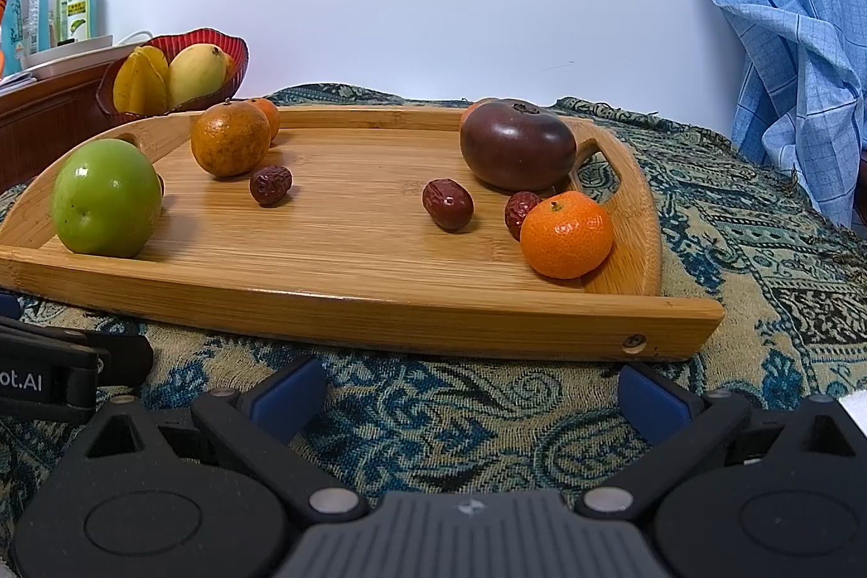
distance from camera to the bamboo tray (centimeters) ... 19
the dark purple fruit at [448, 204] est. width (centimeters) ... 3
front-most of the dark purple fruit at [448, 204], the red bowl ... dark purple fruit
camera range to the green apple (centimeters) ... 15
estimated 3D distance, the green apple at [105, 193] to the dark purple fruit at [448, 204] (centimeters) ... 15
